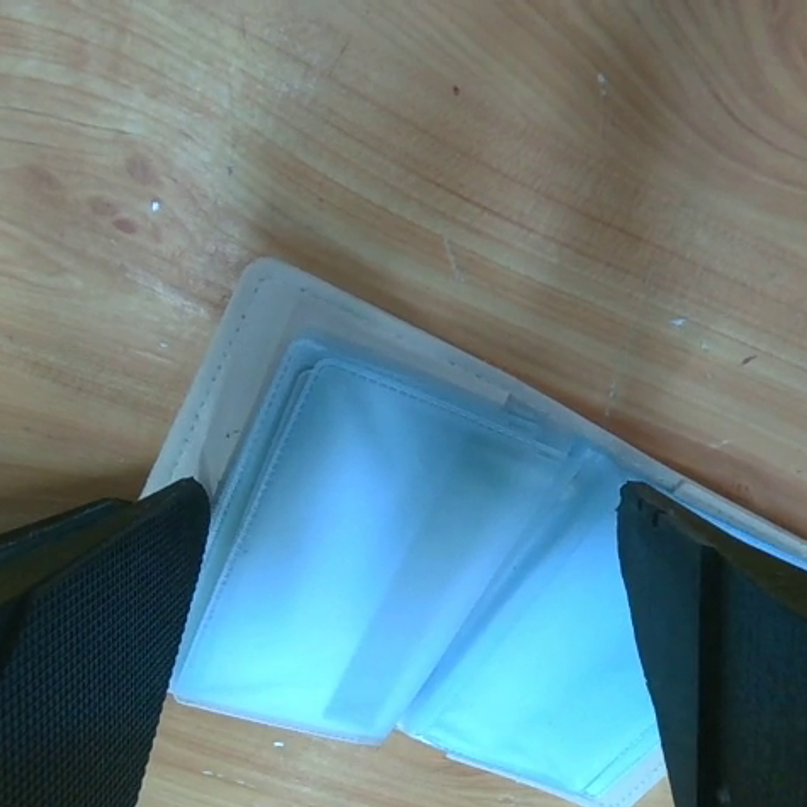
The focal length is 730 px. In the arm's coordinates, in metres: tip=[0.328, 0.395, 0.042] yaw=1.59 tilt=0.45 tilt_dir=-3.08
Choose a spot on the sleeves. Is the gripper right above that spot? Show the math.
Sleeves: at (408, 578)
Going straight down, the gripper lands at: (415, 474)
Offset right in the image ≈ -0.003 m
Offset up in the image ≈ -0.029 m
Image right, in the arm's axes = (cos(yaw), sin(yaw)) = (cos(1.59), sin(1.59)) = (-0.019, 1.000)
Image up, in the arm's axes = (-sin(yaw), cos(yaw)) = (-1.000, -0.019)
Move = offset right × image right + offset up × image up = -0.003 × (-0.019, 1.000) + (-0.029) × (-1.000, -0.019) = (0.029, -0.002) m
New position = tip + move = (0.328, 0.395) + (0.029, -0.002) = (0.357, 0.393) m
Distance to move = √(0.029² + (-0.002)²) = 0.029 m
Lined up (within 0.02 m)? 0.029 ≥ 0.02, so no
